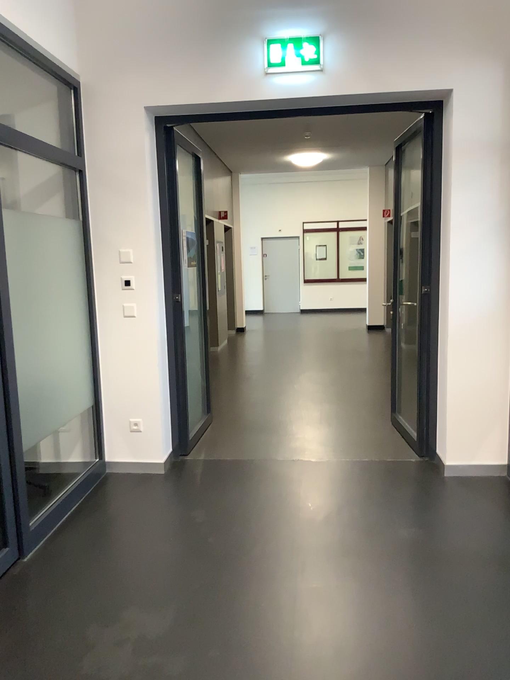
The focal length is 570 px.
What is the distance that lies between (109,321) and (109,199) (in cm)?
81

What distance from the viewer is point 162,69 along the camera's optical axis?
11.8 feet

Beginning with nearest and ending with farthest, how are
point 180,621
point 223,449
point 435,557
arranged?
1. point 180,621
2. point 435,557
3. point 223,449

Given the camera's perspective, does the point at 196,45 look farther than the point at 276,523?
Yes

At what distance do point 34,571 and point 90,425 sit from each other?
54.3 inches

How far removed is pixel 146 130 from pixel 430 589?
121 inches

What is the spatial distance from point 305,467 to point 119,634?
1.94 metres

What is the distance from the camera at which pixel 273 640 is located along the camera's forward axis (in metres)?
2.20

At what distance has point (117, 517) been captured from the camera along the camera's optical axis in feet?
10.7

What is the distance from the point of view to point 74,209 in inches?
148

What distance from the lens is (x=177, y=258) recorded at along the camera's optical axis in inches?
157

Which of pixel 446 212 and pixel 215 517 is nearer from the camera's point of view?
pixel 215 517

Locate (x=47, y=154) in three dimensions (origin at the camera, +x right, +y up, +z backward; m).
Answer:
(-1.16, 1.02, -3.16)

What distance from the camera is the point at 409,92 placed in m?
3.46

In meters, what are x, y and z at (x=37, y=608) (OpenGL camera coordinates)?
(-0.94, -1.16, -2.44)

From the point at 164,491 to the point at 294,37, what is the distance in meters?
2.94

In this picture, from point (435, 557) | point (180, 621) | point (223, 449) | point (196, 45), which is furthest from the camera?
point (223, 449)

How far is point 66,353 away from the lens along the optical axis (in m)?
3.87

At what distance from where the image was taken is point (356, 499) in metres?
3.43

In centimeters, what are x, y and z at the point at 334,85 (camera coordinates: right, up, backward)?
(48, 156, -349)

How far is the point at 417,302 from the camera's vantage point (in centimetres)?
412

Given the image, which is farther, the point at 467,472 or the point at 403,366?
the point at 403,366

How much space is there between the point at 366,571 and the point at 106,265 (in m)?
2.48
